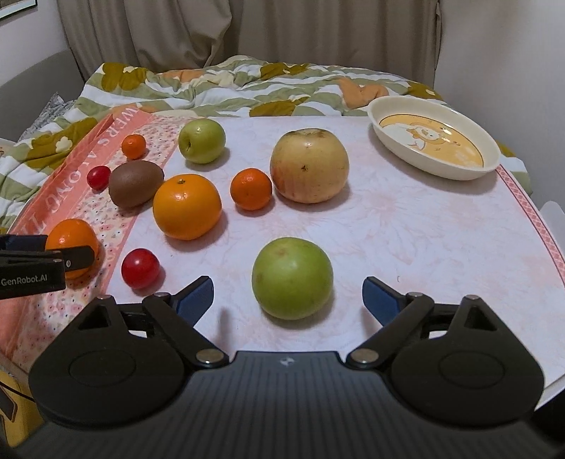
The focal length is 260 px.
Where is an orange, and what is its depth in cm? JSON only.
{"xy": [187, 203], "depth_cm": 19.4}
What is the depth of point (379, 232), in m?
0.220
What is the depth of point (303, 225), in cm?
22.8
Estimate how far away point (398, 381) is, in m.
0.045
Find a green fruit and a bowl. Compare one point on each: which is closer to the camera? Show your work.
Green fruit: pixel (293, 273), depth ~ 14.6 cm
Bowl: pixel (436, 139), depth ~ 32.6 cm
Depths: 14.6 < 32.6
Closer: green fruit
